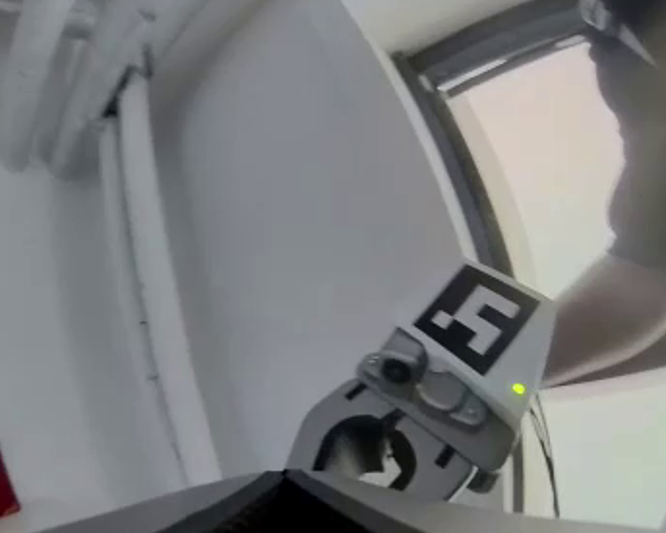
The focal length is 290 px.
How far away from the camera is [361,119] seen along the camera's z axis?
0.601m

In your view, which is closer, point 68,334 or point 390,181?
point 390,181

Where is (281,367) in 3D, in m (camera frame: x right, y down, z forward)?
(-0.129, 0.261, 0.719)

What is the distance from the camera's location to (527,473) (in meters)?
0.588

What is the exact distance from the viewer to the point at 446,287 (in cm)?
17.6

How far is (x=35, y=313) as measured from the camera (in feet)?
2.133

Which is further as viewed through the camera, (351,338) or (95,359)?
(95,359)

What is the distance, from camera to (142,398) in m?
0.645

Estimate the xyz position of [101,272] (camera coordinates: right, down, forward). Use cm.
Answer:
(-85.6, -0.9, 88.9)

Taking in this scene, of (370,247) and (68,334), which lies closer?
(370,247)

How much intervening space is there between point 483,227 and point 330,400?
69.4 centimetres

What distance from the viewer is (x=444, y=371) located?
150 millimetres

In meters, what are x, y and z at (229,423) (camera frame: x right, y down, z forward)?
(-0.331, 0.515, 0.827)

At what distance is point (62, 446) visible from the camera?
0.569 m

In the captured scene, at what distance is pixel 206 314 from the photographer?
859mm

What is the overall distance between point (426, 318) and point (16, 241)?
1.221 meters

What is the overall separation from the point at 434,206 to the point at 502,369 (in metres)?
0.450

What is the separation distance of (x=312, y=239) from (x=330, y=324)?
0.643ft

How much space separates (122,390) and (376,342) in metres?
0.905

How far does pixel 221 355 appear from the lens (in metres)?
0.835

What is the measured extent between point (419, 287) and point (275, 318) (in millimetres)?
361
